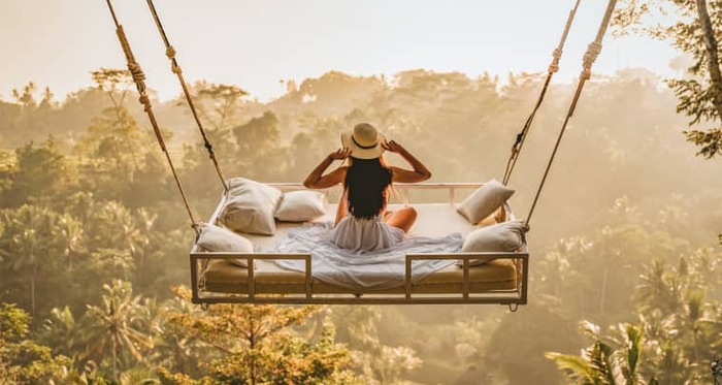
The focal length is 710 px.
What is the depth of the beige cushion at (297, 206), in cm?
535.5
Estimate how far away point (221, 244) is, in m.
4.199
